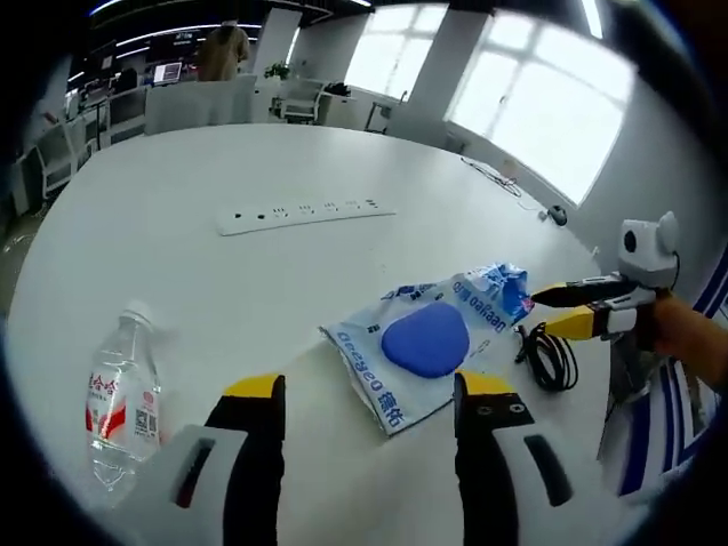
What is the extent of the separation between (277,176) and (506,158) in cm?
231.0

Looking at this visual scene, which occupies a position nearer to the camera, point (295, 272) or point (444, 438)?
point (444, 438)

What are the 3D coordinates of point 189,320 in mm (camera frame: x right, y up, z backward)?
(-158, -43, -172)

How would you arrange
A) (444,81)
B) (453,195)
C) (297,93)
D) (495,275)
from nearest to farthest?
(495,275)
(453,195)
(444,81)
(297,93)

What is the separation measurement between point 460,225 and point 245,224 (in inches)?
16.10

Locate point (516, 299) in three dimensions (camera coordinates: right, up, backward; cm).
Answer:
(24.4, -4.4, -33.1)

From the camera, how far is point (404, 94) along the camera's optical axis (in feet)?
8.161

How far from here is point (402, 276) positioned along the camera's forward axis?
30.0cm

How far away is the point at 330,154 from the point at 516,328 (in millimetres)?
556

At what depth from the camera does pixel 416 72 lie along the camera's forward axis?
7.624ft

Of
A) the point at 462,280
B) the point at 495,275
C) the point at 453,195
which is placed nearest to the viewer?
the point at 462,280

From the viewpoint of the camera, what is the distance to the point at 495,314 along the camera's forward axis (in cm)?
26.3

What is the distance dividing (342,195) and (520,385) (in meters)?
0.400

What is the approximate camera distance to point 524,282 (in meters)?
0.349

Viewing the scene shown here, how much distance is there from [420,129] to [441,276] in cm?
149.6

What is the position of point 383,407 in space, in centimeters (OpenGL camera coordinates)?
(1.4, -10.1, -16.0)

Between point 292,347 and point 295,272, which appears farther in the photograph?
point 295,272

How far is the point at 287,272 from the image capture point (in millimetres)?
249

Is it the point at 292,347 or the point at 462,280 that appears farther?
the point at 462,280

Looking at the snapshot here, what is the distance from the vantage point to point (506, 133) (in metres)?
1.786

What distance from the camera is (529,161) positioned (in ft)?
5.601

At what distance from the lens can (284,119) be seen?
2.485 meters

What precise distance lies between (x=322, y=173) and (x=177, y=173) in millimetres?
301
